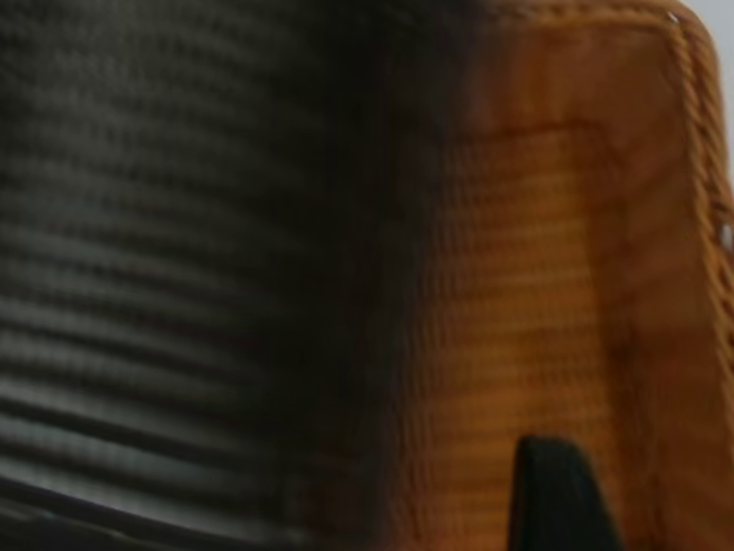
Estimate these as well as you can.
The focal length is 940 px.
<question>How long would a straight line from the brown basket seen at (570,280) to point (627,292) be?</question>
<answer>28 millimetres.</answer>
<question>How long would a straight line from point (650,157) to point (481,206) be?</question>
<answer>87 millimetres.</answer>
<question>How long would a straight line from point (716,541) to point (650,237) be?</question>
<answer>133 millimetres.</answer>
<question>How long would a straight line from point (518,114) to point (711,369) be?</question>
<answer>158 millimetres.</answer>
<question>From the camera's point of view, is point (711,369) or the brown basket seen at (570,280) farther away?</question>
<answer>The brown basket seen at (570,280).</answer>
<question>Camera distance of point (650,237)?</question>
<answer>432 millimetres.</answer>
